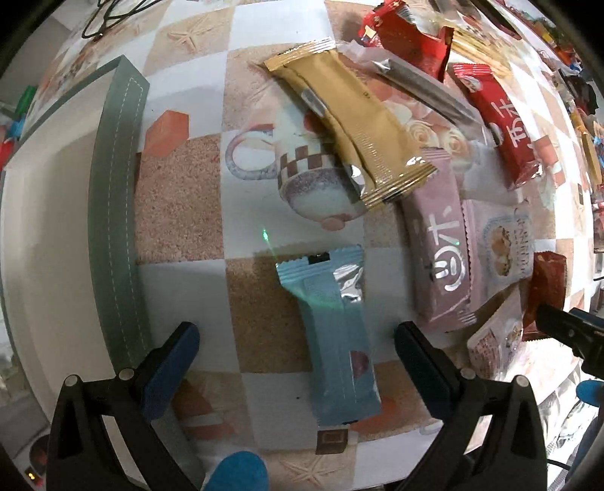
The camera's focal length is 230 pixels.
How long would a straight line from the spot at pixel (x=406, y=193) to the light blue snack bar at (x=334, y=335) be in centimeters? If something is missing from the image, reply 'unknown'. Straight line: 6.2 centimetres.
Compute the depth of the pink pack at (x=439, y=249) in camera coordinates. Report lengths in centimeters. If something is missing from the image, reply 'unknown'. Estimated at 8.2 centimetres.
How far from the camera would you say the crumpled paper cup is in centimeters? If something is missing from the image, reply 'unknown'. unknown
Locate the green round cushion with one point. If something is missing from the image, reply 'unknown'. unknown
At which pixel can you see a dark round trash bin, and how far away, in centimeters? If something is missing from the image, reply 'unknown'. unknown
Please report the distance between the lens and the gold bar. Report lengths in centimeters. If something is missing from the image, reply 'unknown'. It's roughly 7.8 centimetres from the lens.
